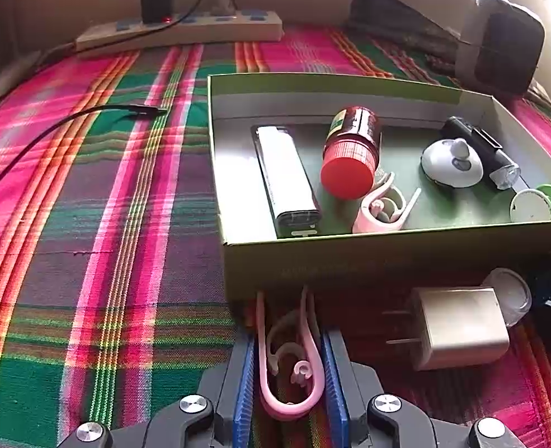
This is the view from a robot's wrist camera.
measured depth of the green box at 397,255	13.1 centimeters.
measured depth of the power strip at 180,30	34.9 centimeters.
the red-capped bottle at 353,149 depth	16.5 centimeters.
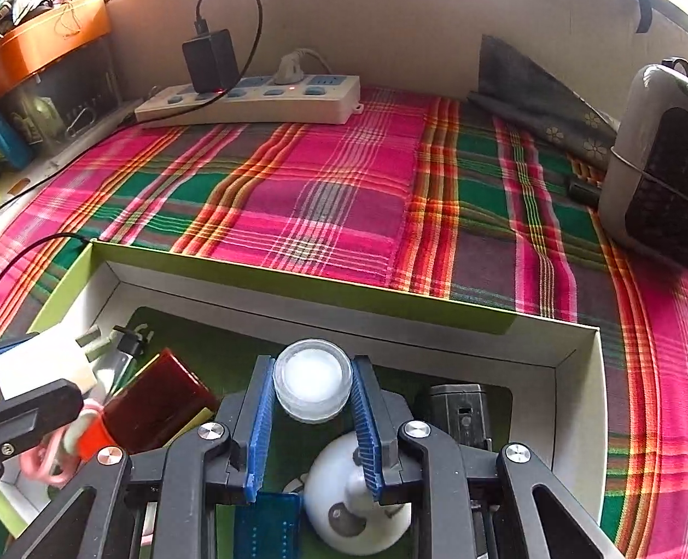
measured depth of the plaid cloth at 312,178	22.0 centimeters.
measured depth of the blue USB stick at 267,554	7.8 centimeters.
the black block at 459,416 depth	10.0 centimeters.
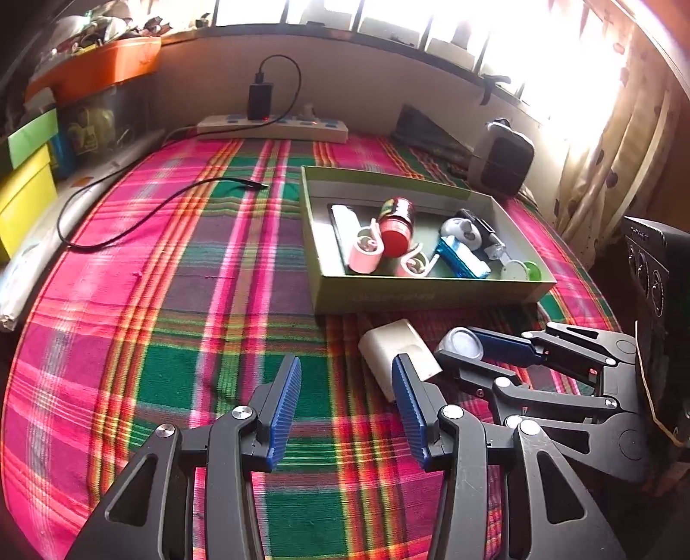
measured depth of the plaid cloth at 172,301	15.0 centimeters.
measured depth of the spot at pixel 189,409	11.3 centimeters.
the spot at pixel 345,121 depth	46.0 centimeters.
